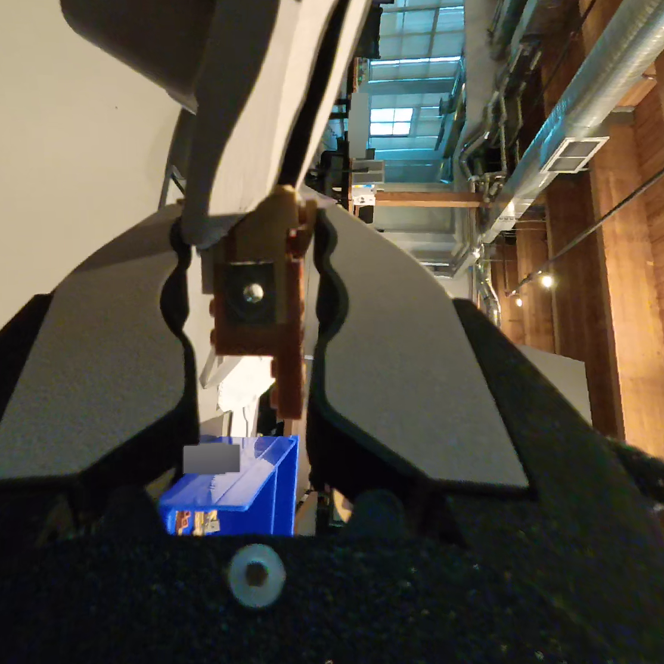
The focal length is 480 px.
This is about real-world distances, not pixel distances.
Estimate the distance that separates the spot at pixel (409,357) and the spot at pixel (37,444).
Around 0.058 metres.
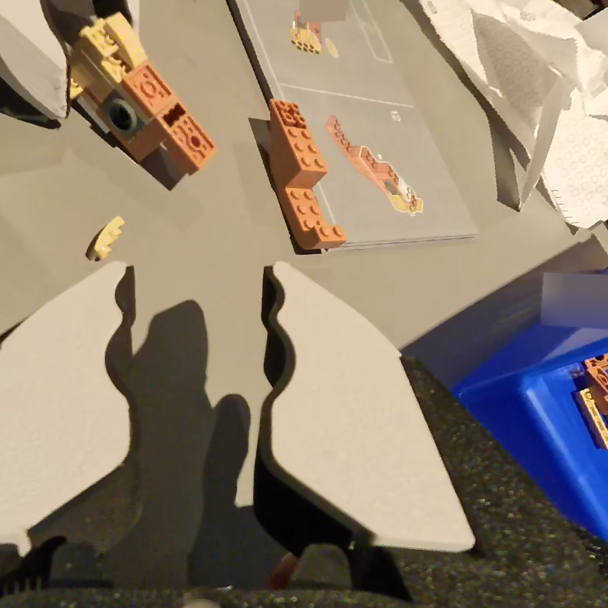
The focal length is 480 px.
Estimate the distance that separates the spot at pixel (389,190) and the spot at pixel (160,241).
Around 0.146 metres.
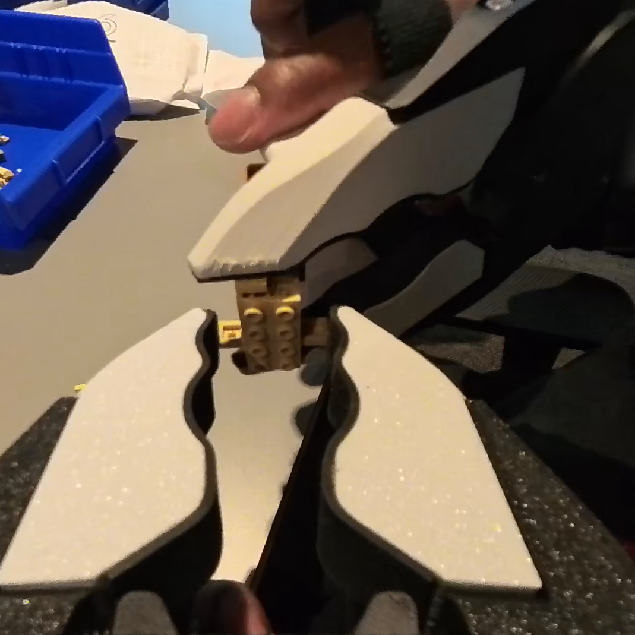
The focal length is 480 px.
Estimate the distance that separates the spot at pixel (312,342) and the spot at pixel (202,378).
Around 0.047 metres.
